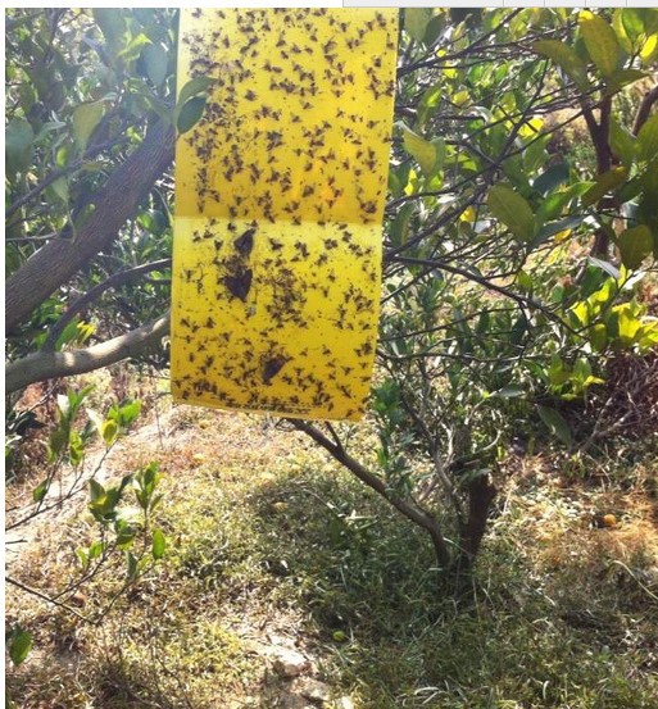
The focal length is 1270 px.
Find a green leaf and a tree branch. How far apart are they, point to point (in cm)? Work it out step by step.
Green leaf: pixel (600, 42), depth: about 97.1 cm
Tree branch: pixel (92, 230), depth: about 103.2 cm
Offset in the image plane: about 42.3 cm
Depth offset = 103.2 - 97.1 = 6.1 cm
Straight-line distance = sqrt(offset in the image plane^2 + depth offset^2) = sqrt(42.3^2 + 6.1^2) = 42.7 cm
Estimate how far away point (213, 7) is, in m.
0.93
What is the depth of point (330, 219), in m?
0.93
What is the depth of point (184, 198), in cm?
94.0
